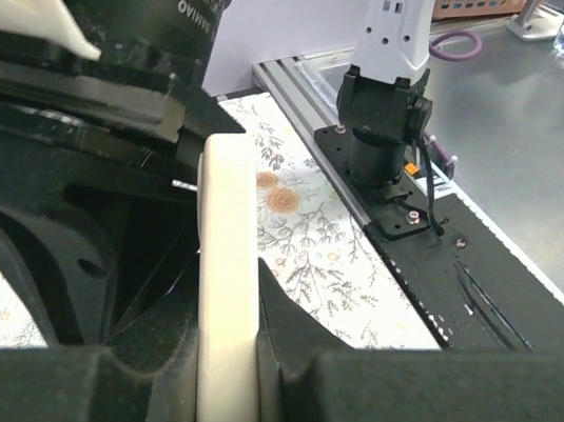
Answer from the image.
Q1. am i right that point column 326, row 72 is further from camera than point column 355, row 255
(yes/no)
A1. yes

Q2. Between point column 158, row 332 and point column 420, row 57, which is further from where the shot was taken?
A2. point column 420, row 57

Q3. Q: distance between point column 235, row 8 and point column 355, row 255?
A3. 17.3 inches

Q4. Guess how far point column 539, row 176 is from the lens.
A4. 22.2 inches

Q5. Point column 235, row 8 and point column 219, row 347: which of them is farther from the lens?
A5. point column 235, row 8

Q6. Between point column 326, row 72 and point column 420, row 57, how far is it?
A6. 13.5 inches

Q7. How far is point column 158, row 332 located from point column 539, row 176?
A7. 23.0 inches

